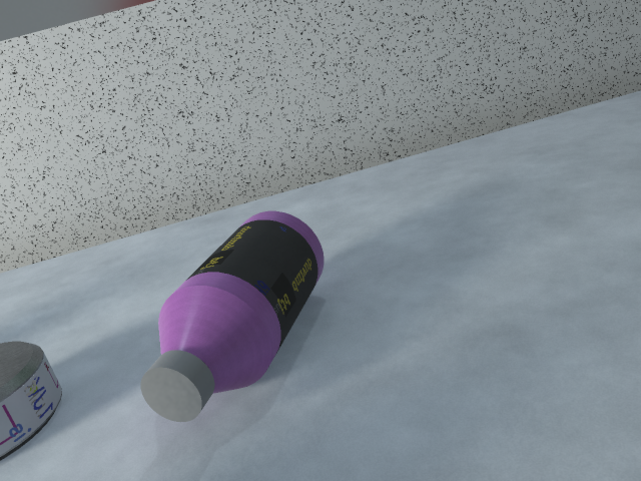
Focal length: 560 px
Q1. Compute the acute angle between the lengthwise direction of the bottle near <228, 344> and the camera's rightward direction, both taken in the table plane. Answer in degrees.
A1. 74

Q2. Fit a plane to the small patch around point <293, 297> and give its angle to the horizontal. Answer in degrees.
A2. 88

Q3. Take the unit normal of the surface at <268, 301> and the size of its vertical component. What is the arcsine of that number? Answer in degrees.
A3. 21

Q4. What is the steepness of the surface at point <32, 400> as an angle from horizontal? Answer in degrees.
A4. 90

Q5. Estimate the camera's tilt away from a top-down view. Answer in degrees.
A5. 70

